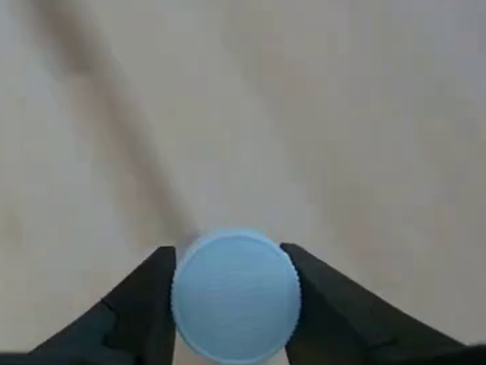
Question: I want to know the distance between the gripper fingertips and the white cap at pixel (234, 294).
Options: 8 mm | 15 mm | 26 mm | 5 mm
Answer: 26 mm

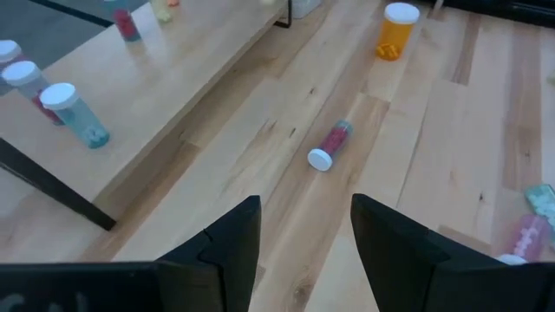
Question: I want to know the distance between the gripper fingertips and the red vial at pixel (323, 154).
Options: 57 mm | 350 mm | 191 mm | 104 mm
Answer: 191 mm

